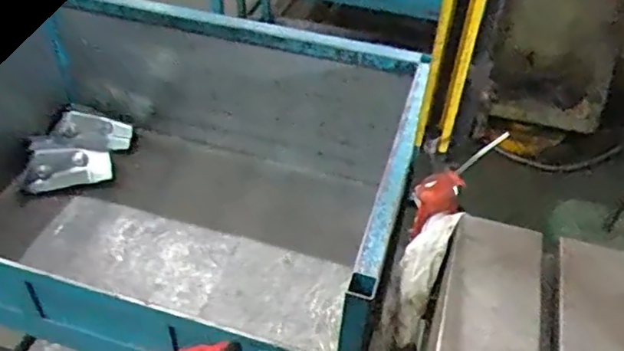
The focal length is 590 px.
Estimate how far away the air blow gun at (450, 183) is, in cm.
83.6
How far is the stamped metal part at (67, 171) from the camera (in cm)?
144.2
